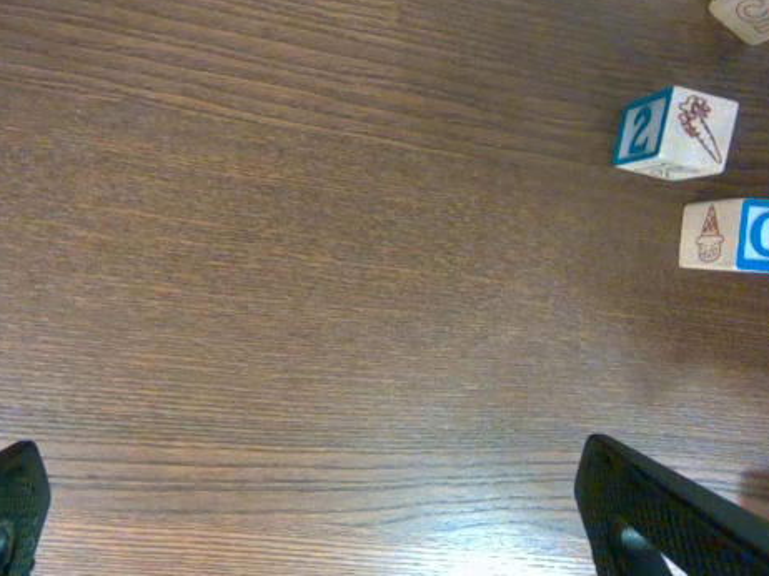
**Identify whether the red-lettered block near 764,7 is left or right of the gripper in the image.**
right

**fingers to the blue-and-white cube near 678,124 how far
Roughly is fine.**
approximately 0.22 m

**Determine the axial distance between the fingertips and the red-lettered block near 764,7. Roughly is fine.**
approximately 0.19 m

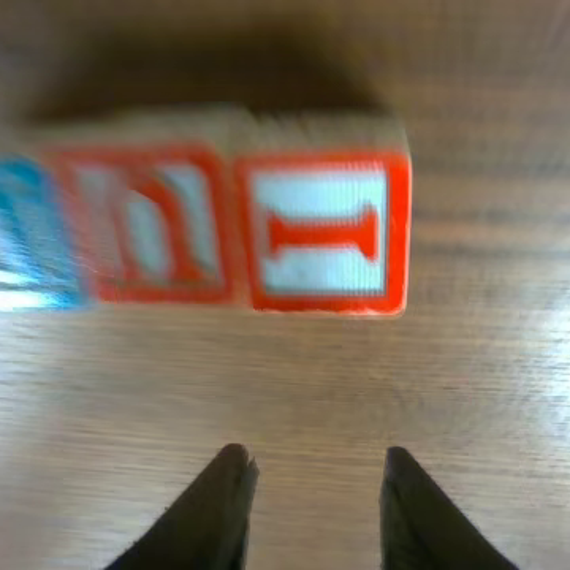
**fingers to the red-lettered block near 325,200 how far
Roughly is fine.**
approximately 0.05 m

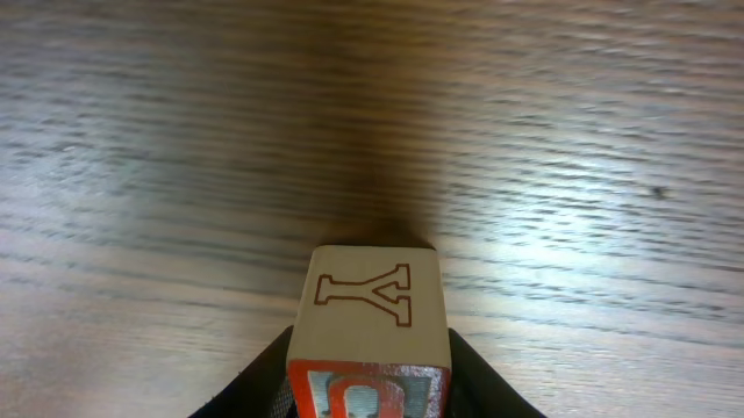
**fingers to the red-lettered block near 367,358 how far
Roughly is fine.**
approximately 0.03 m

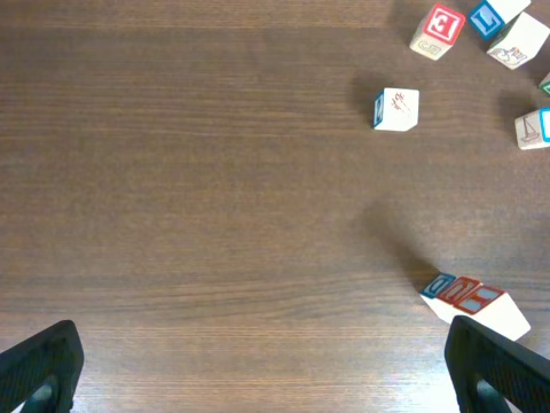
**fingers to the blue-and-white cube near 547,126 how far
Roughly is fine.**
approximately 0.35 m

